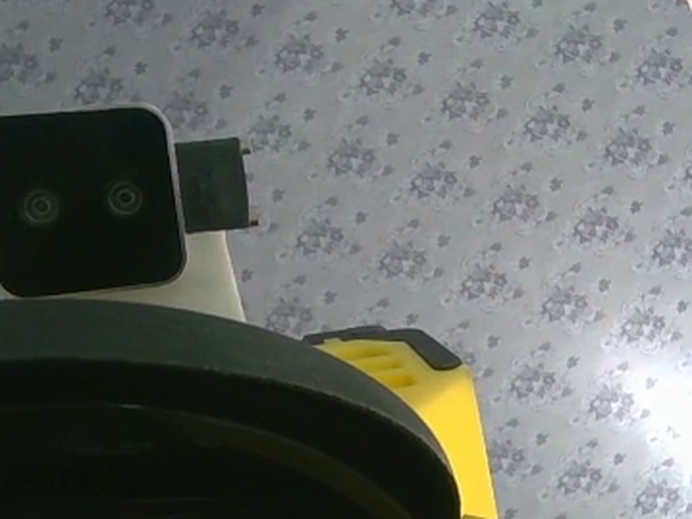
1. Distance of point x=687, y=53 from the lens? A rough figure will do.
77 cm.
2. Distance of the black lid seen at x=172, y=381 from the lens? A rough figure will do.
6 cm.
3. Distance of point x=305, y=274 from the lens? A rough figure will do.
78 cm.
